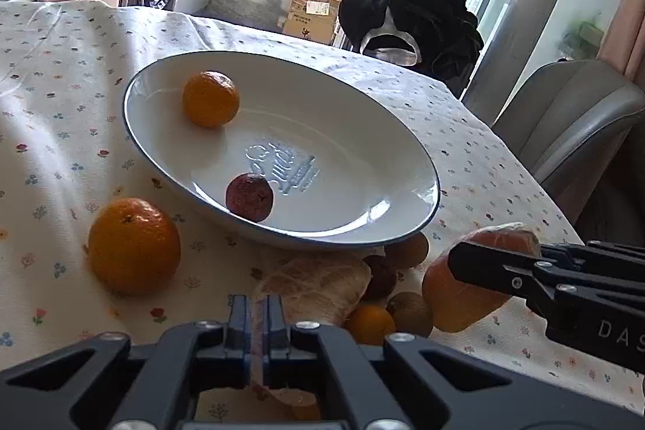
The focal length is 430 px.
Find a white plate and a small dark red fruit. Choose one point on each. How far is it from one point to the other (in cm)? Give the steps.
White plate: at (351, 178), depth ≈ 30.7 cm
Small dark red fruit: at (247, 193), depth ≈ 23.0 cm
Difference across the image ≈ 7.3 cm
Depth difference = 30.7 - 23.0 = 7.7 cm
Total distance = √(difference across the image² + depth difference²) = √(7.3² + 7.7²) = 10.6 cm
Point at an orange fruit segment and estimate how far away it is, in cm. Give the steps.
Pixel: (208, 96)
Edges: (182, 99), (239, 99)
Span in pixels = 239 - 182 = 57 px
Actual span ≈ 3.9 cm
Depth = focal length × actual span / span in pixels = 430 × 3.9 / 57 = 29.4 cm
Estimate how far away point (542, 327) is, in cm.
24.9
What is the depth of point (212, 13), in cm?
274.1
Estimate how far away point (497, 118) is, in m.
1.23
